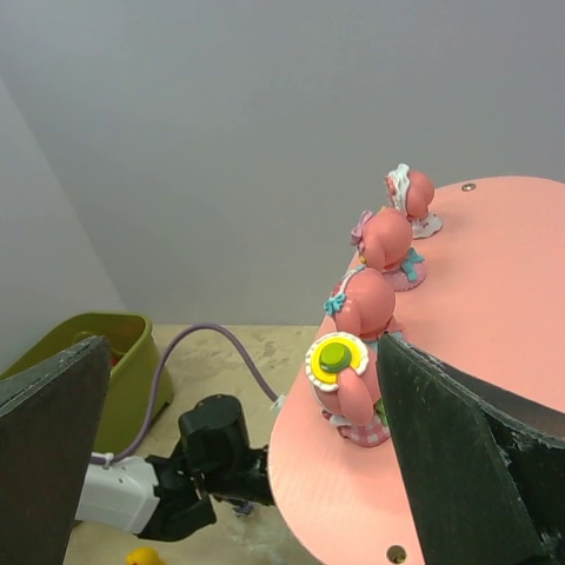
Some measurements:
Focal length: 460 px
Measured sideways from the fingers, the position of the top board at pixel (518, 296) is 7.0 inches right.
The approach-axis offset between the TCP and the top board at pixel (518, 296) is 4.1 inches.
